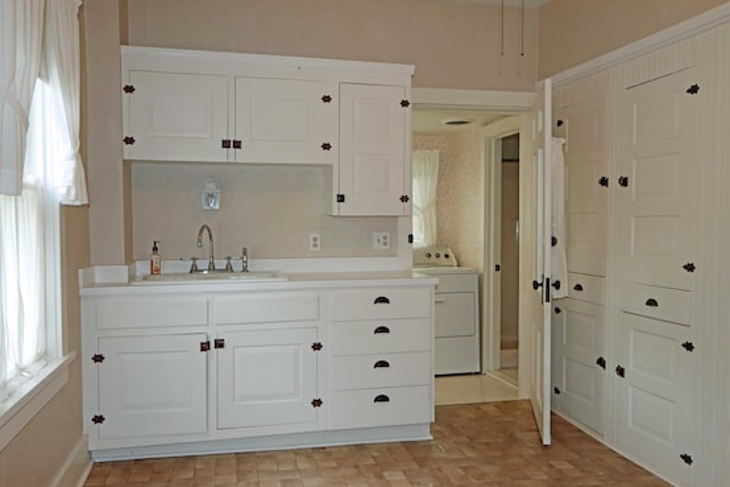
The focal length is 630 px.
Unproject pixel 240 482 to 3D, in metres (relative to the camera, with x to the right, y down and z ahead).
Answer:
(-0.62, 1.19, 3.16)

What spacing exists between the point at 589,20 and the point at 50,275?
3374mm

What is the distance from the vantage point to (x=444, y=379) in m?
5.29

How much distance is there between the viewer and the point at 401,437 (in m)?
3.77

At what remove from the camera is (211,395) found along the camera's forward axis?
343cm

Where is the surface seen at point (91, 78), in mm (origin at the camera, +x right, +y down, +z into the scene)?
(-1490, -898, 3419)

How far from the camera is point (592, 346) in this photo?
378 cm

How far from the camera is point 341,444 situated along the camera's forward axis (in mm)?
3675

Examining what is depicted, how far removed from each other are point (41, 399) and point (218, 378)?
1111mm

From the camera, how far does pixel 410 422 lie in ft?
12.2

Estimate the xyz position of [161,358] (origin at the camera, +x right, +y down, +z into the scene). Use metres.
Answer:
(-1.09, 0.61, 3.37)

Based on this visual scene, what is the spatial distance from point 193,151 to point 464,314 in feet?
9.57

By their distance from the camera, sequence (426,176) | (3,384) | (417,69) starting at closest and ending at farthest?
(3,384), (417,69), (426,176)

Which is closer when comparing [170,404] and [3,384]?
[3,384]

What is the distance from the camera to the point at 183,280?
3567 mm

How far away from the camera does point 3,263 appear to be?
7.17 ft

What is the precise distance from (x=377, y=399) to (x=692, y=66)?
2396 millimetres

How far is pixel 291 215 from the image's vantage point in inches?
161

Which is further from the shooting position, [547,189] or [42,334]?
[547,189]

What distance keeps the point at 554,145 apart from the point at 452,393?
206cm

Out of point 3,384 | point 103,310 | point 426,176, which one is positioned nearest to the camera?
point 3,384

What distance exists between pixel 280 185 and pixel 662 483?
2.72 m
